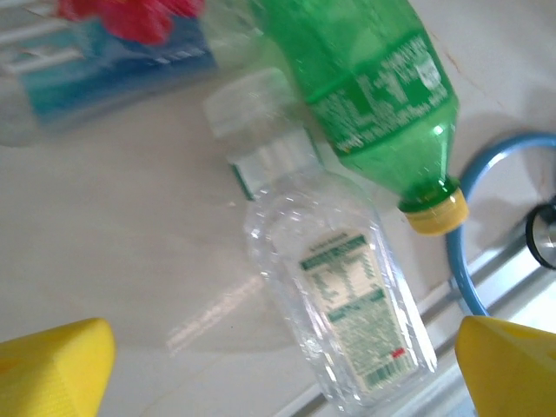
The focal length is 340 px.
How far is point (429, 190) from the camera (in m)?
0.168
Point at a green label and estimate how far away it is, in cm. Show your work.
Pixel: (352, 317)
Opposite edges: (329, 321), (390, 295)
Span in pixels = sqrt((390 - 329)^2 + (321 - 295)^2) = 66 px
Physical span: about 2.9 cm
Depth = focal length * physical span / span in pixels = 340 * 2.9 / 66 = 14.9 cm
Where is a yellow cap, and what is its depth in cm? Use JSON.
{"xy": [439, 214], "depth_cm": 16.7}
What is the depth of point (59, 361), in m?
0.074
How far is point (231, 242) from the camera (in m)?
0.191
